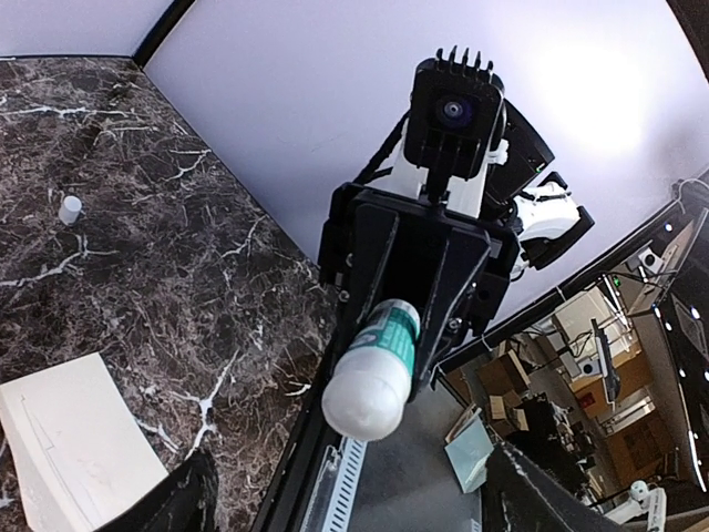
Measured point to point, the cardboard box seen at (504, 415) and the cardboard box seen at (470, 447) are 280.6 centimetres apart.
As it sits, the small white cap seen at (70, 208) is 2.0 centimetres tall.
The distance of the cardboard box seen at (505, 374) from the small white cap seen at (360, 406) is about 387.5 centimetres.
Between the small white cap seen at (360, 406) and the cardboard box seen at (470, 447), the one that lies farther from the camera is the cardboard box.
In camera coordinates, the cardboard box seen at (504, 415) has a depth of 312.0 centimetres.
